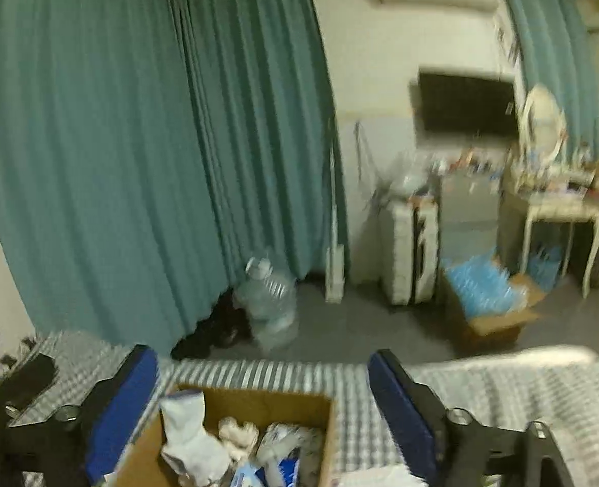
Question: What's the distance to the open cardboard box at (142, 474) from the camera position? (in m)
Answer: 0.27 m.

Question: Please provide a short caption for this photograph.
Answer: Robot grippers above a bed in a bedroom

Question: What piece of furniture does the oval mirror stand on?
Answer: The white dressing table

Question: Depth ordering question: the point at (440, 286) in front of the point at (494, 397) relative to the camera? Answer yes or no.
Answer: No.

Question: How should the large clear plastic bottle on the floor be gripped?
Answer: Gently, by its neck, to avoid crushing it

